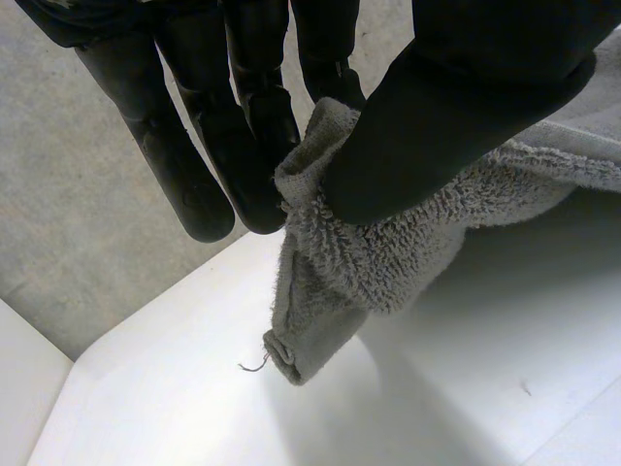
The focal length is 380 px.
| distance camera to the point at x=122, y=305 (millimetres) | 620 |
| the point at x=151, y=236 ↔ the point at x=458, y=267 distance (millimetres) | 489 |
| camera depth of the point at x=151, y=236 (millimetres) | 609 |
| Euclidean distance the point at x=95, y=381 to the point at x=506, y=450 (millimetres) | 493 |
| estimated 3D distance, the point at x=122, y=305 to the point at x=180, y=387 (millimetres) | 322 |
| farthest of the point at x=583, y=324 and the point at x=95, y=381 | point at x=95, y=381 |
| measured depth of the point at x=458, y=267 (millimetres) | 287 |
